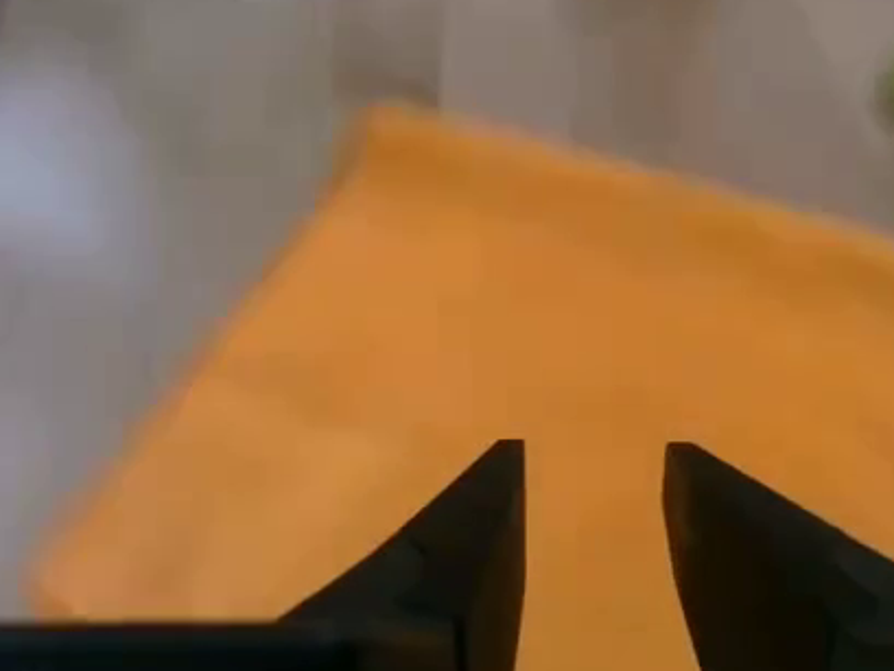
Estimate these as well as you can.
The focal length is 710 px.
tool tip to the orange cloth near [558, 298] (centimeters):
10.8
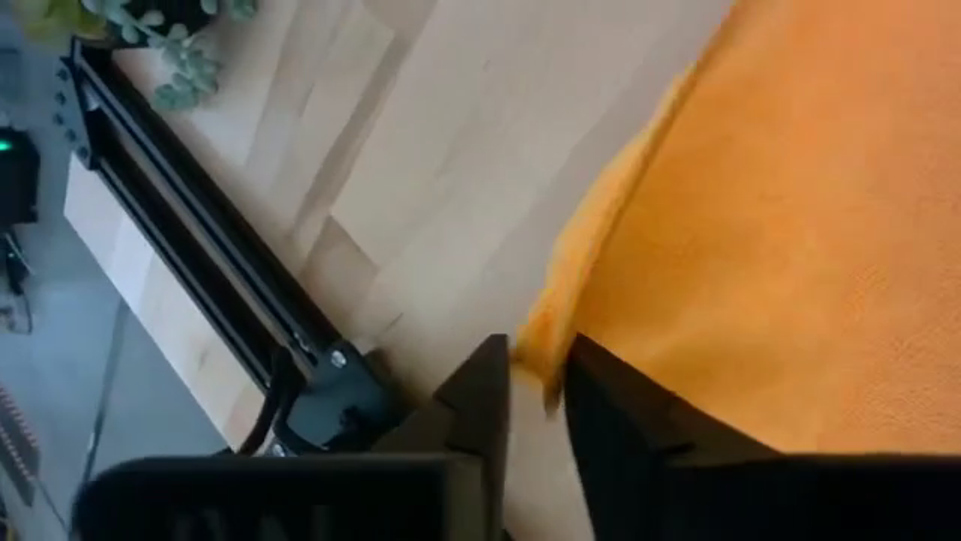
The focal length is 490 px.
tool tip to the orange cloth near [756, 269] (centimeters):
11.0
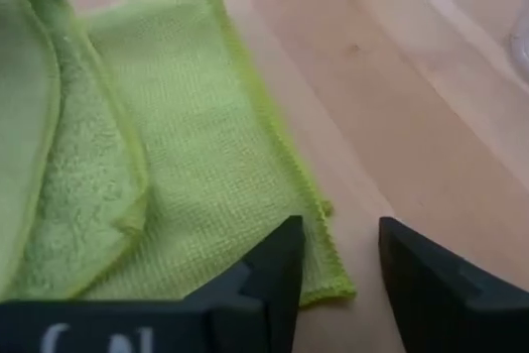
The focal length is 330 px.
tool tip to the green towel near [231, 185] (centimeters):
4.4
